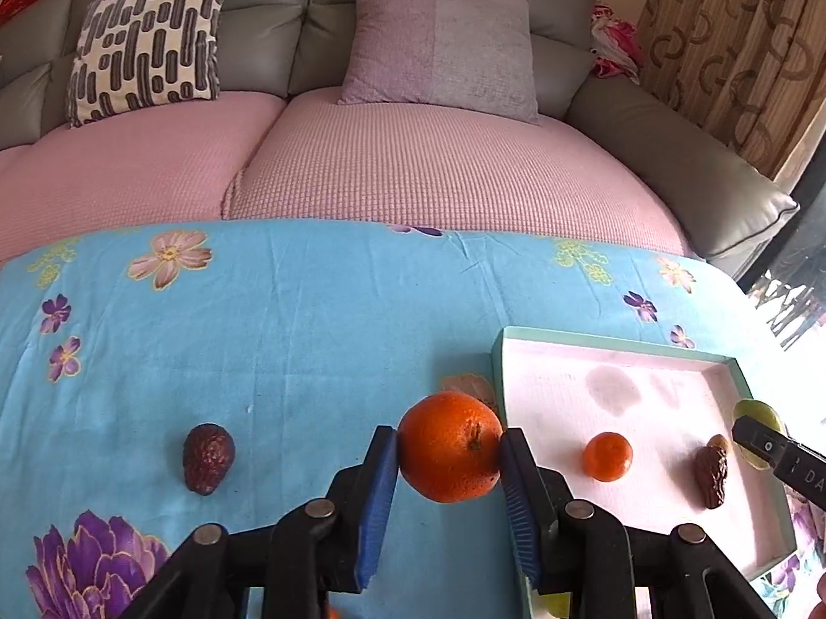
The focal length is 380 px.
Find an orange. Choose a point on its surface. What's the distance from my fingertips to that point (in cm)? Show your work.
Where the fingertips would meet: at (444, 436), depth ~ 13.1 cm
Orange: at (451, 447), depth ~ 11.5 cm
Forward = object depth - fingertip depth = 11.5 - 13.1 = -1.6 cm
Right of the fingertips ~ 0.2 cm
Down from the fingertips ~ 0.0 cm
Total distance = sqrt(forward**2 + right**2 + down**2) = sqrt((-1.6)**2 + 0.2**2 + 0.0**2) = 1.6 cm
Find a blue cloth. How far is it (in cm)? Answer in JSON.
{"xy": [283, 347], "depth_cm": 26.2}
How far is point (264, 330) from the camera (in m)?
0.27
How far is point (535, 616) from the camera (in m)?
0.18
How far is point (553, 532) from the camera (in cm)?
7.0
